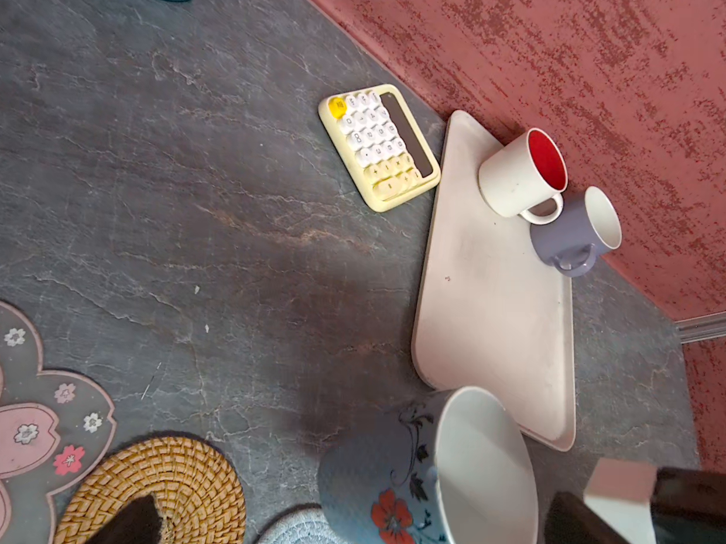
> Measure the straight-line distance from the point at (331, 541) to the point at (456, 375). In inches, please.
8 in
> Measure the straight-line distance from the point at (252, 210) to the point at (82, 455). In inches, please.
8 in
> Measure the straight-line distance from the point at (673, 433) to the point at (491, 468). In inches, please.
26 in
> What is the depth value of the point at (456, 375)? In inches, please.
17 in
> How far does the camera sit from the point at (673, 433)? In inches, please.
27 in
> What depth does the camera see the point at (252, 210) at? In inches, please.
14 in
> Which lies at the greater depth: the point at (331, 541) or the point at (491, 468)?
the point at (331, 541)
